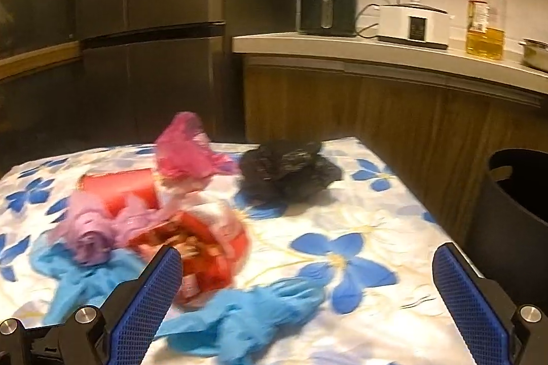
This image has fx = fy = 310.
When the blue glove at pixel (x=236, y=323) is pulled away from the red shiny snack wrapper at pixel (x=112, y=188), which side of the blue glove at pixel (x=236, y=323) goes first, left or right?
Right
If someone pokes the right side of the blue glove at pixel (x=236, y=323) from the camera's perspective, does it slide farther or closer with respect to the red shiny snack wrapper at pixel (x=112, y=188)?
Closer
